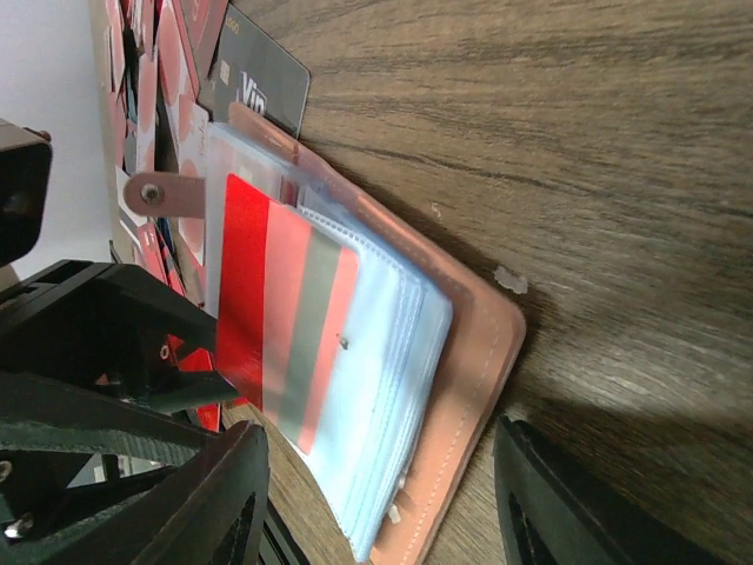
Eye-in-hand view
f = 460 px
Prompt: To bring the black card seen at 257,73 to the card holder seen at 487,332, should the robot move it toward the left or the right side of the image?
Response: right

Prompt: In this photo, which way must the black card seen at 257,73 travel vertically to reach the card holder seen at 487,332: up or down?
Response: down

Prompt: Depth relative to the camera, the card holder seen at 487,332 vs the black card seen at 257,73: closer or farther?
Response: closer

